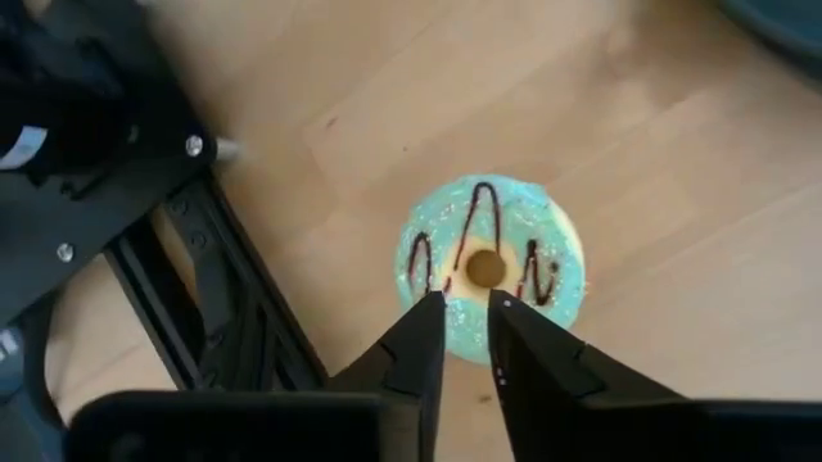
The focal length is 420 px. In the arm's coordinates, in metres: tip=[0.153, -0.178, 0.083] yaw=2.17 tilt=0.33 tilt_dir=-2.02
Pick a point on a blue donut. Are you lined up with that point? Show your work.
Blue donut: at (504, 229)
Spot straight below the gripper: (470, 261)
Error right in the picture ~ 0.015 m
Error up in the picture ~ 0.017 m
Picture right, in the arm's axes = (cos(yaw), sin(yaw)) = (cos(2.17), sin(2.17)) = (-0.564, 0.826)
Picture up, in the arm's axes = (-sin(yaw), cos(yaw)) = (-0.826, -0.564)
Move = error right * picture right + error up * picture up = 0.015 * (-0.564, 0.826) + 0.017 * (-0.826, -0.564) = (-0.023, 0.003) m
Goal = tip + move = (0.153, -0.178) + (-0.023, 0.003) = (0.130, -0.175) m
Distance to move = sqrt((-0.023)**2 + 0.003**2) = 0.023 m
Lined up (within 0.02 m)? 0.023 >= 0.02, so no
